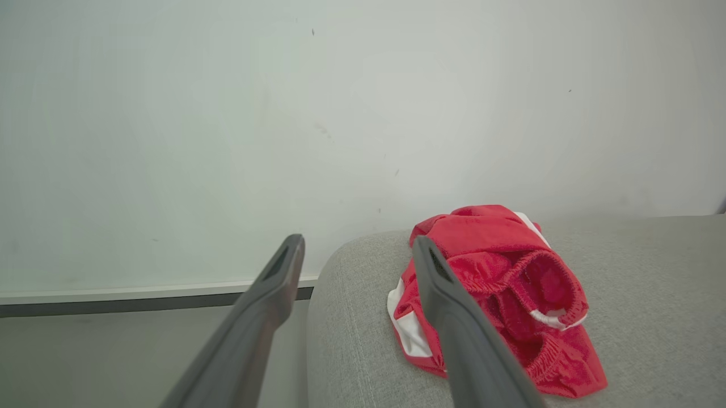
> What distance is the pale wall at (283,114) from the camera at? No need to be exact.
~51 centimeters.
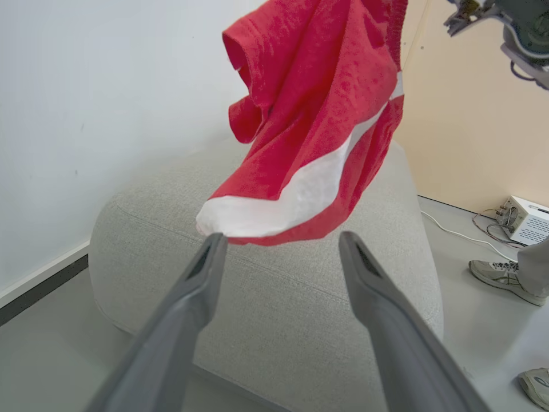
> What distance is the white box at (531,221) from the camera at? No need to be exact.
~130 centimeters.
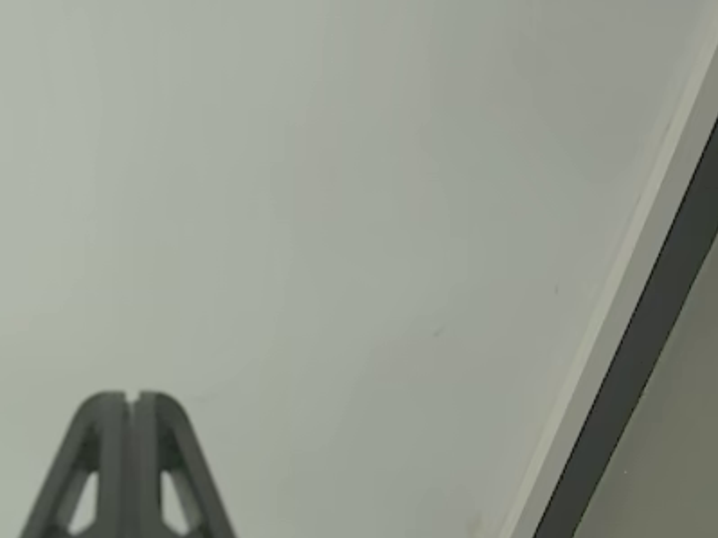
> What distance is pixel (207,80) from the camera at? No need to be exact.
~61 centimeters.
